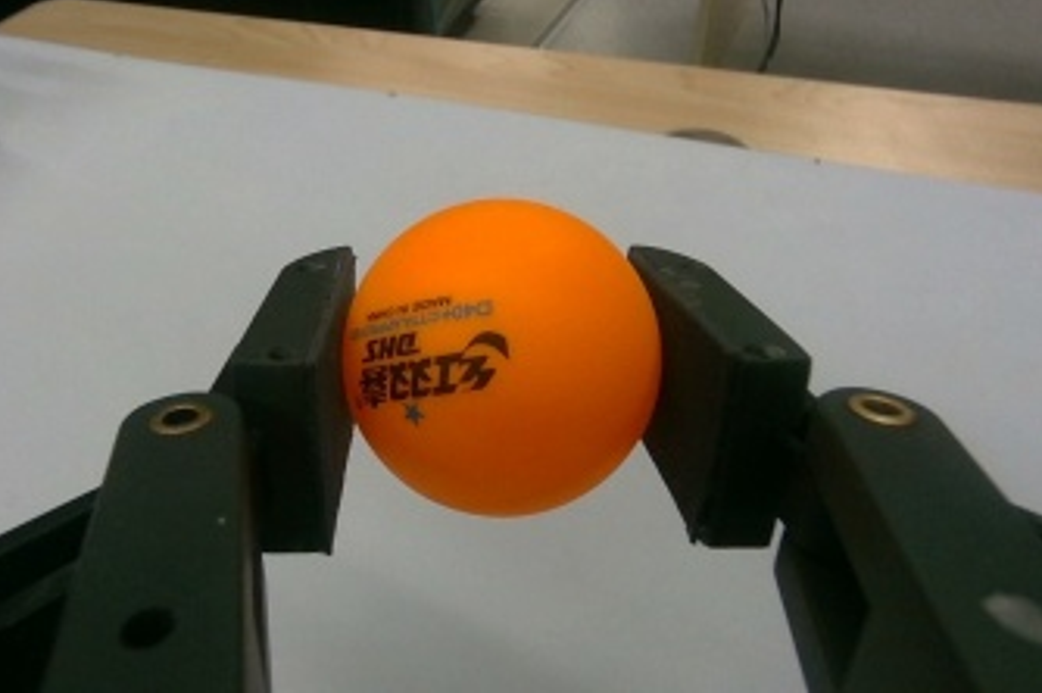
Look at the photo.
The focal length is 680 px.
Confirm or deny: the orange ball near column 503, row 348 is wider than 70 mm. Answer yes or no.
No.
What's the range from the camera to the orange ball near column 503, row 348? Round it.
3 in.
